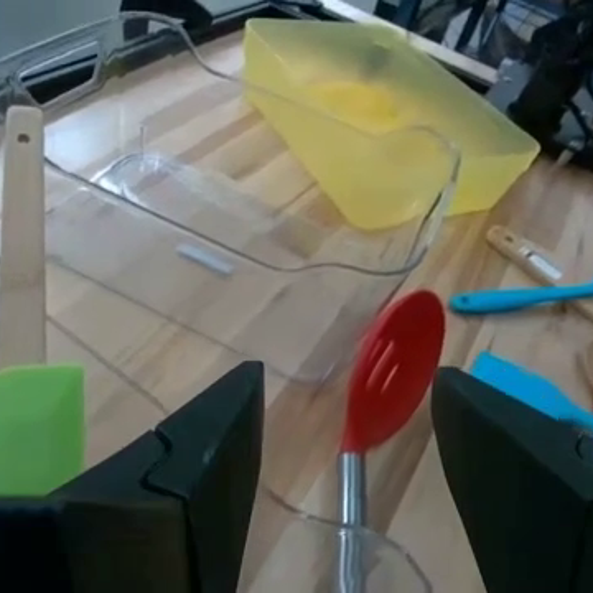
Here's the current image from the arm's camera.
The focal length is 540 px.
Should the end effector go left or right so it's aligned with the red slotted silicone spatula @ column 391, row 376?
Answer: Right.
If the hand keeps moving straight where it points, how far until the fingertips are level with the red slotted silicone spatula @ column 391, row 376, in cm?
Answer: 18.3 centimetres.
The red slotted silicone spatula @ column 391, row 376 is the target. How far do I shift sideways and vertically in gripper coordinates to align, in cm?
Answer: Right 4.3 centimetres / down 9.2 centimetres.
